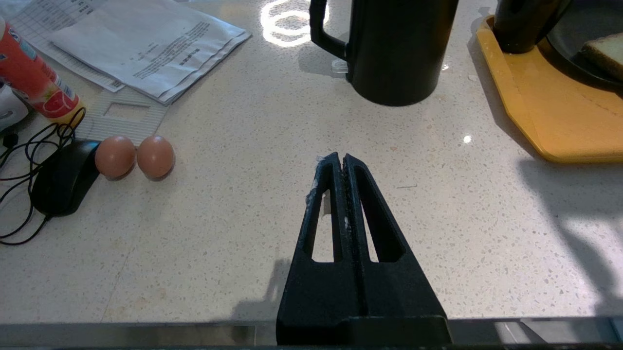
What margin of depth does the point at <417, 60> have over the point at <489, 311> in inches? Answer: 3.3
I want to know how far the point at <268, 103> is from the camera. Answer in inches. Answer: 18.6
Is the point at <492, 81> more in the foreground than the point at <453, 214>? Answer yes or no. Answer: No.
